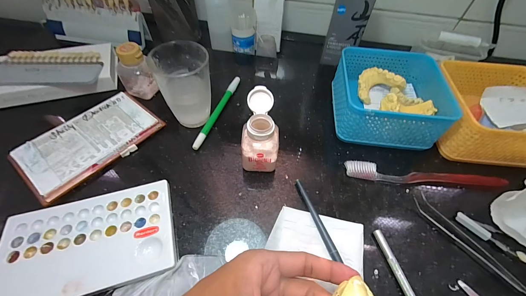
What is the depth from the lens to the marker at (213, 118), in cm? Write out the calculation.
Edges: (238, 77), (193, 150)
Physical span across the view ≈ 12.2 cm
Apparent span = √((238 − 193)² + (150 − 77)²) = 86 px
Focal length ≈ 240 px
Depth = focal length × physical span ÷ apparent span = 240 × 12.2 ÷ 86 = 34.0 cm
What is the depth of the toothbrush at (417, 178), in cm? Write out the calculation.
Edges: (344, 165), (506, 185)
Physical span across the view ≈ 19.6 cm
Apparent span = √((506 − 344)² + (185 − 165)²) = 163 px
Depth = focal length × physical span ÷ apparent span = 240 × 19.6 ÷ 163 = 28.9 cm
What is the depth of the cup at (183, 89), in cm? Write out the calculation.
Edges: (162, 43), (201, 126)
Physical span across the view ≈ 11.7 cm
Apparent span = √((201 − 162)² + (126 − 43)²) = 92 px
Depth = focal length × physical span ÷ apparent span = 240 × 11.7 ÷ 92 = 30.5 cm
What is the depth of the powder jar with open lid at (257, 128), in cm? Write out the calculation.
Edges: (260, 85), (260, 171)
Physical span across the view ≈ 10.1 cm
Apparent span = 171 − 85 = 86 px
Depth = focal length × physical span ÷ apparent span = 240 × 10.1 ÷ 86 = 28.2 cm
